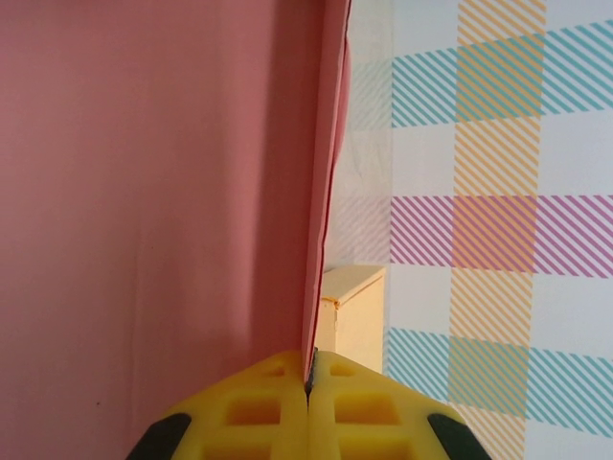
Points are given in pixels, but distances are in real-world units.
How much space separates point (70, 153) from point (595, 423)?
21.60 inches

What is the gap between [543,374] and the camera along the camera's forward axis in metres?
0.430

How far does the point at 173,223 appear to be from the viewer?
135mm

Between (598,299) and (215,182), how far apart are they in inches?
17.47

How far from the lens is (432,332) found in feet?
1.583

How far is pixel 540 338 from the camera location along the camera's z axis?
1.405 feet

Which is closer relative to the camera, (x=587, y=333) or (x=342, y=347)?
(x=342, y=347)

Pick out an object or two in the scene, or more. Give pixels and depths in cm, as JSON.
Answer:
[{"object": "plaid wall", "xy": [498, 192], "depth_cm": 43.4}, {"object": "paper box", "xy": [144, 192], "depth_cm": 12.6}, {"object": "yellow box", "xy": [357, 307], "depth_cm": 26.1}]

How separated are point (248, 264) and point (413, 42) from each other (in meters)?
0.421

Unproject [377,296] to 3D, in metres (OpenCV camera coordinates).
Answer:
(0.061, 0.052, 0.301)

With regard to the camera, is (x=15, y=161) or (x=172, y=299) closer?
(x=15, y=161)

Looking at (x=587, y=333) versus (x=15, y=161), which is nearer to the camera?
(x=15, y=161)

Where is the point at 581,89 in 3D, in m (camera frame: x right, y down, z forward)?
(0.293, -0.148, 0.390)

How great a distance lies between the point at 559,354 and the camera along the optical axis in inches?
16.59

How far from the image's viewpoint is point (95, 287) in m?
0.117

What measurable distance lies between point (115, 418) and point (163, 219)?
0.068 meters

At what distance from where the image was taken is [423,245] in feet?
1.566

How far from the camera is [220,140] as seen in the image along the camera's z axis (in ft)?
0.485
